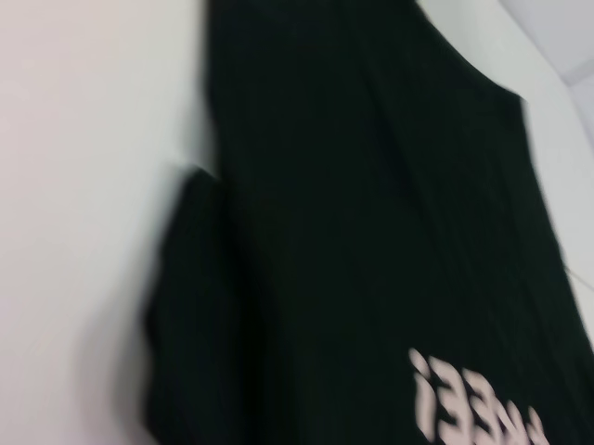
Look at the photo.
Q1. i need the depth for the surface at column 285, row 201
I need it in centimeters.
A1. 31.9cm.

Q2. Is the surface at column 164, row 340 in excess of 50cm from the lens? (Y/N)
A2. N.

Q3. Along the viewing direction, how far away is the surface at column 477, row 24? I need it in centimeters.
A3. 84.7cm.

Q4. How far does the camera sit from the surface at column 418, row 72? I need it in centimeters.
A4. 56.8cm.

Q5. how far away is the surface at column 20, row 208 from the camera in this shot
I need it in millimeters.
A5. 211mm.

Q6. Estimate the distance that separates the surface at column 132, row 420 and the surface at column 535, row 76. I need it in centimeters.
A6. 97.0cm.

